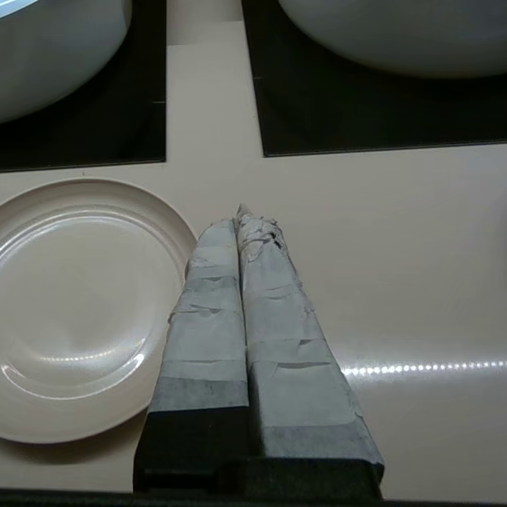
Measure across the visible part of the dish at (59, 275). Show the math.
Actual size ≈ 19.9 cm
Endpoints: (13, 440), (87, 179)
Size in the image = √((87 - 13)² + (440 - 179)²) = 271 px
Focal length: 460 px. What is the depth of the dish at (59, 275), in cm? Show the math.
Distance = focal length · actual size / size in the image = 460 · 19.9 / 271 = 33.8 cm
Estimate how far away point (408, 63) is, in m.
0.425
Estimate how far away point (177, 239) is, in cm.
34.9
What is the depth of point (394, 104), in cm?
42.8
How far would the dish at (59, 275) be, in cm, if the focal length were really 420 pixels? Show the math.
Distance = focal length · actual size / size in the image = 420 · 19.9 / 271 = 30.8 cm
